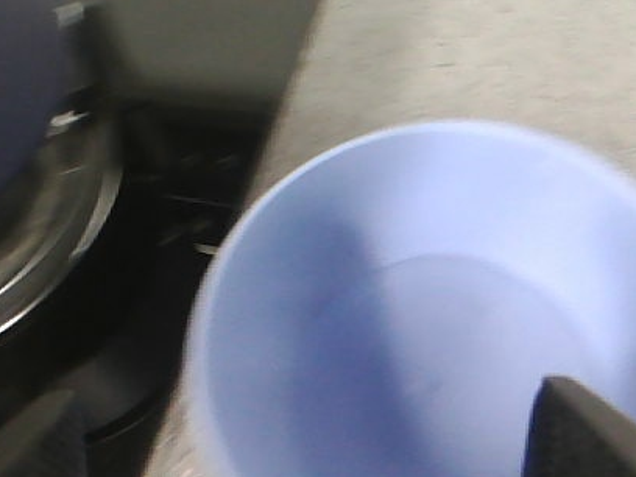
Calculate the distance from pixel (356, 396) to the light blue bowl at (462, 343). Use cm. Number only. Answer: 4
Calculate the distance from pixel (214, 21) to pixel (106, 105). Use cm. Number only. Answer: 7
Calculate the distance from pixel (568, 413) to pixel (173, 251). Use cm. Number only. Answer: 25
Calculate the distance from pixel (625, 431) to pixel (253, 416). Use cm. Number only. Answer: 17
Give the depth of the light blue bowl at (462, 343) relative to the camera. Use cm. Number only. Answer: 28
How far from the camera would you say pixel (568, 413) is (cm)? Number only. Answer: 10
